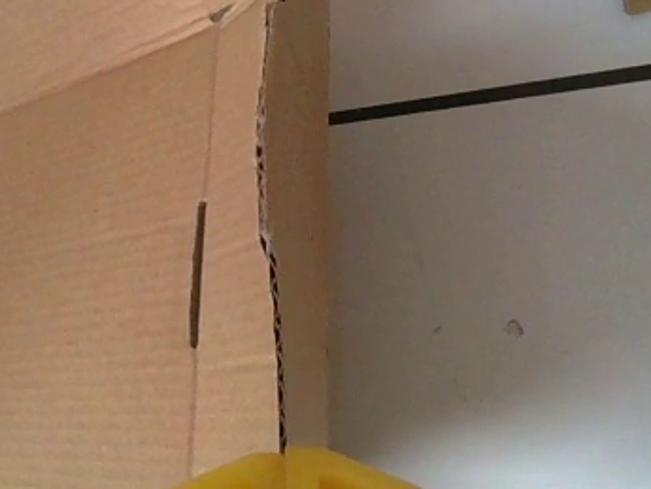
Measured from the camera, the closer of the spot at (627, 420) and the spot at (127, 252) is the spot at (627, 420).
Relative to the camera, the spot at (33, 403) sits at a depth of 22.3 cm.
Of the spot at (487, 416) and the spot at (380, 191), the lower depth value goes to the spot at (487, 416).
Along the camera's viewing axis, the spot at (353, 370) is 18.8 cm out.
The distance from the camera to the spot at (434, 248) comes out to 18.7 cm.
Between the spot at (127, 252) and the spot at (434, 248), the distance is 9.2 cm.
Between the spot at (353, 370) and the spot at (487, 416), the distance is 3.5 cm.
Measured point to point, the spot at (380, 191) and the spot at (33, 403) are 12.4 cm apart.
